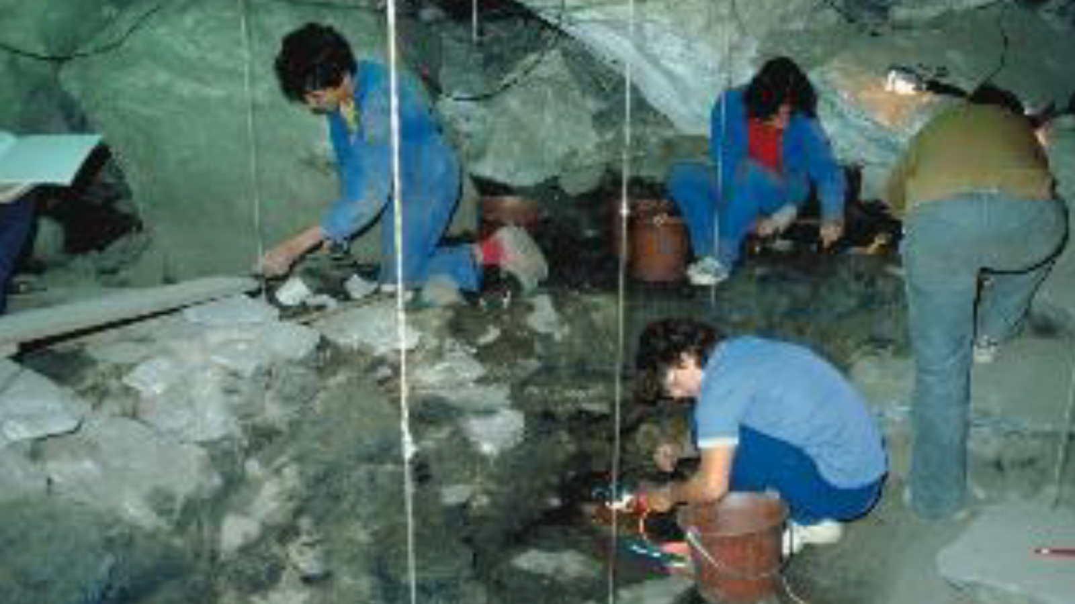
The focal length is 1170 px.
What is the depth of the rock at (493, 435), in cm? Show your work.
Edge pixels: (460, 426), (525, 426)
Physical size ≈ 34.9 cm
Apparent size = 525 - 460 = 65 px
Depth = focal length · physical size / apparent size = 1170 · 34.9 / 65 = 628.2 cm
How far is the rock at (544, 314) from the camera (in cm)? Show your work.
Edge pixels: (547, 293), (547, 335)
Physical size ≈ 27.3 cm
Apparent size = 335 - 293 = 42 px
Depth = focal length · physical size / apparent size = 1170 · 27.3 / 42 = 760.5 cm
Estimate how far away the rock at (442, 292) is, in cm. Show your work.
Edge pixels: (419, 295), (463, 295)
Physical size ≈ 28.5 cm
Apparent size = 463 - 419 = 44 px
Depth = focal length · physical size / apparent size = 1170 · 28.5 / 44 = 757.8 cm
